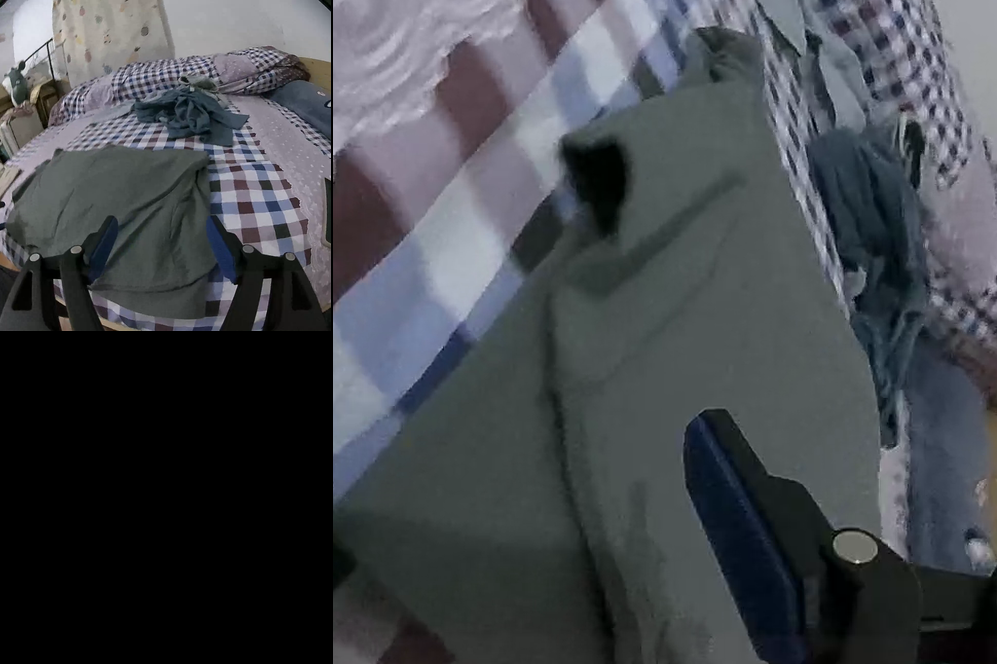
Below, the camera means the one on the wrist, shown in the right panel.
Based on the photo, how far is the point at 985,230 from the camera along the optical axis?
3.663 feet

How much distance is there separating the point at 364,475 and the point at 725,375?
0.146 metres

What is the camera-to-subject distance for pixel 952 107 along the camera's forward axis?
1.020m

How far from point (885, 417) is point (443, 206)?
57.4 cm

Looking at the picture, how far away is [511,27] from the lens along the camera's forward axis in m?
0.153

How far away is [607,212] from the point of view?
185 mm

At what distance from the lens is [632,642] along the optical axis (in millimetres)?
179

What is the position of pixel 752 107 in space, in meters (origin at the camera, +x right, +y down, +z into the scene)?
(0.043, -0.100, 0.276)

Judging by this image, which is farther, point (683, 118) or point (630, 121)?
point (683, 118)

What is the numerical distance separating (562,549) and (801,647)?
97mm

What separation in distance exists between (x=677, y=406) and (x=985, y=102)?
1.490 m

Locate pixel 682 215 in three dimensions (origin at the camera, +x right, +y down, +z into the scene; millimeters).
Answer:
(6, -38, 209)

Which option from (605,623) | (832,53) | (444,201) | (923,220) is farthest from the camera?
(923,220)

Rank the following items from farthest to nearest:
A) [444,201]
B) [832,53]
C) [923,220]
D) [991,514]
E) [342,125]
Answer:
[991,514], [923,220], [832,53], [444,201], [342,125]

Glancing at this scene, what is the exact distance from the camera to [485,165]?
14.4 cm

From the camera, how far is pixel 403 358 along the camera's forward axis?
12.3 cm

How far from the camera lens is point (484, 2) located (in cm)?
14.4

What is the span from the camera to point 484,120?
14.3 cm

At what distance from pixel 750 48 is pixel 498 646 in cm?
30.6

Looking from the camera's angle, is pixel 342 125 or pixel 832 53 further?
pixel 832 53

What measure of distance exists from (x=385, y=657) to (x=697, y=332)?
0.470 feet

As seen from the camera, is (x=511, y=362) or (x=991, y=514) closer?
(x=511, y=362)

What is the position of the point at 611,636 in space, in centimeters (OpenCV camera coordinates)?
(-1.1, 9.2, 17.8)
